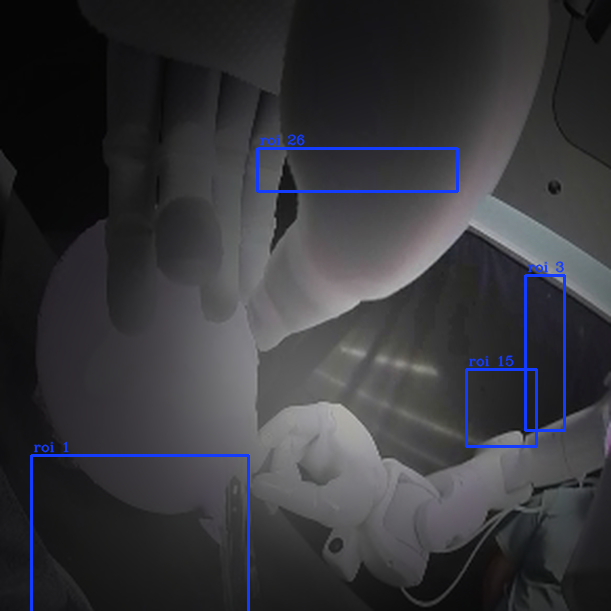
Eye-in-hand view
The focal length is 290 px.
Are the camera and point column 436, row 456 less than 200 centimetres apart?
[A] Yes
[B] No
[A]
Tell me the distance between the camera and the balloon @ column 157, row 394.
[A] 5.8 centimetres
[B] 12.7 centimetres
[B]
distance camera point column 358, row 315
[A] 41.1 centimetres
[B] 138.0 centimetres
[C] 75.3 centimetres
[B]
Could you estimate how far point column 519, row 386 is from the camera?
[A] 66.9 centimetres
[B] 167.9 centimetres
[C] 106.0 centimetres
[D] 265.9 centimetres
[C]
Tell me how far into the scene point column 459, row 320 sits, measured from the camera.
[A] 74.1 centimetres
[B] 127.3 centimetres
[B]
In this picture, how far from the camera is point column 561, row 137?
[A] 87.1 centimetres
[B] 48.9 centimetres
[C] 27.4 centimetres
[A]
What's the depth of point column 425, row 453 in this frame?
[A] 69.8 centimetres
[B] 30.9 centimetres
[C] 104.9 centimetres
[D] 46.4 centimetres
[C]
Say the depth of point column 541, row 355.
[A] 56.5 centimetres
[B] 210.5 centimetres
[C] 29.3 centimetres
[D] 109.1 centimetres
[D]
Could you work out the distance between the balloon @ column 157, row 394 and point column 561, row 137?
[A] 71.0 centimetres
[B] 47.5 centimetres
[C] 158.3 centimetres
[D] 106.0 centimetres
[C]
